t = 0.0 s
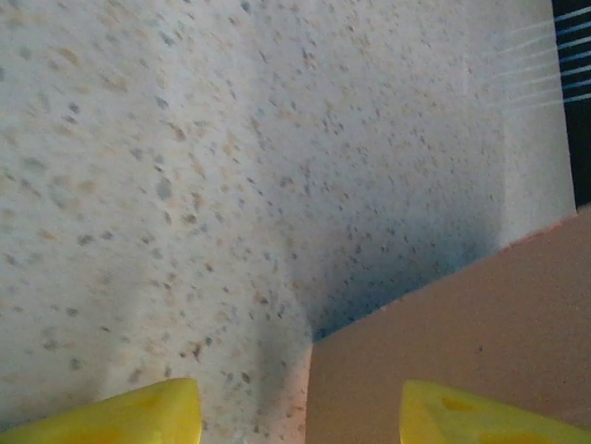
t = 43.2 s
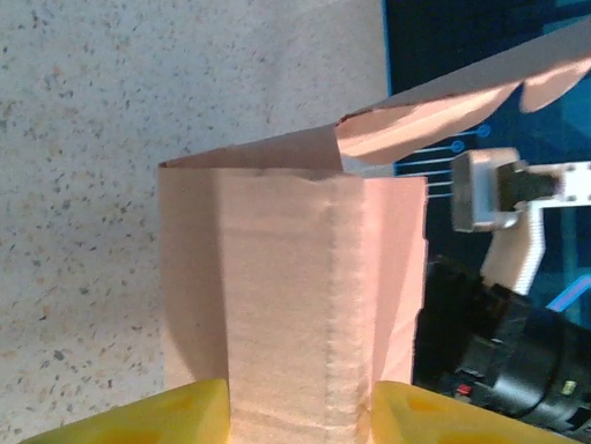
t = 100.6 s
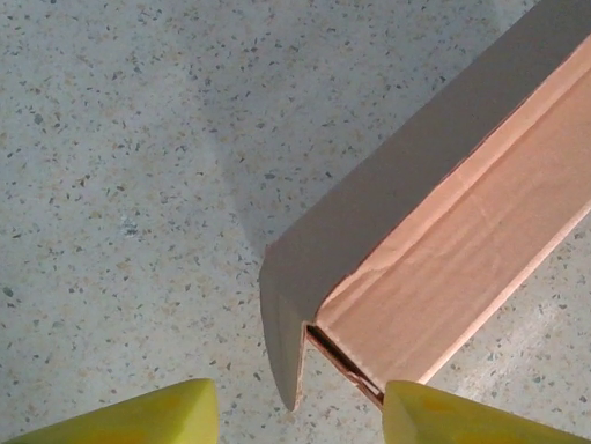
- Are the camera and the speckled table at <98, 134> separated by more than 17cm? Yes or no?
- yes
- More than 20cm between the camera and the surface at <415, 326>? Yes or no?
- no
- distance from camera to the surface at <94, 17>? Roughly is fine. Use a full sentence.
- Relative to the camera, the surface at <94, 17> sits at a depth of 23cm.
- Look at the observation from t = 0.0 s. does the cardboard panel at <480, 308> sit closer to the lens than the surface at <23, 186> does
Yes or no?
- no
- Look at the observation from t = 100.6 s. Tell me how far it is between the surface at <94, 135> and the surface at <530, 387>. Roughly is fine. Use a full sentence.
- The direct distance between the surface at <94, 135> and the surface at <530, 387> works out to 25cm.
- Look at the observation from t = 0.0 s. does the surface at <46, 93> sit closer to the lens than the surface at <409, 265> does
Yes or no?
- yes
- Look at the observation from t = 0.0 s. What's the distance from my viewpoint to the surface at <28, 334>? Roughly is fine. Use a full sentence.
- The camera sees the surface at <28, 334> at a depth of 8cm.
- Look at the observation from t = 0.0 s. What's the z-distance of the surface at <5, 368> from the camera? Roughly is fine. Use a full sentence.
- Looking through the camera, the surface at <5, 368> is about 8cm away.
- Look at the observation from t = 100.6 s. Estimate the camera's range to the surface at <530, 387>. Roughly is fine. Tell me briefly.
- The depth of the surface at <530, 387> is 22cm.
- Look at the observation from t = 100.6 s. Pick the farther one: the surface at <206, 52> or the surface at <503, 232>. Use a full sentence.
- Comparing how far the surface at <206, 52> and the surface at <503, 232> are from the camera, the farther is the surface at <206, 52>.
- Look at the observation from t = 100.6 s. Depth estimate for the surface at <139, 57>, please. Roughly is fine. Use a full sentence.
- The estimated depth of the surface at <139, 57> from the camera is 23cm.
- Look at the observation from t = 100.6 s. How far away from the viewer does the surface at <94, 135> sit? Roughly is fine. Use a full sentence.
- In camera coordinates, the surface at <94, 135> has a depth of 22cm.
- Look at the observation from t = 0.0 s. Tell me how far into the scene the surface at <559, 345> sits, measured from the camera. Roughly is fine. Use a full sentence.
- Relative to the camera, the surface at <559, 345> sits at a depth of 9cm.
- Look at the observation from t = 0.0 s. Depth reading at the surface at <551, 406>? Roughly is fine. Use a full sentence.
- Seen from the camera, the surface at <551, 406> lies at a depth of 9cm.
